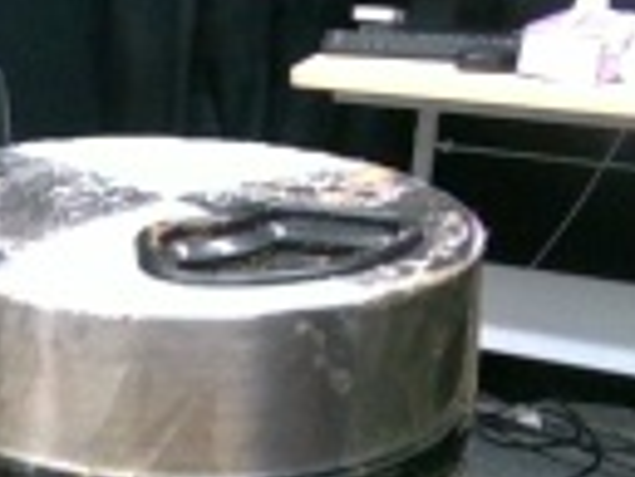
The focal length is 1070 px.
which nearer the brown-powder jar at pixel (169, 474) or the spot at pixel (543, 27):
brown-powder jar at pixel (169, 474)
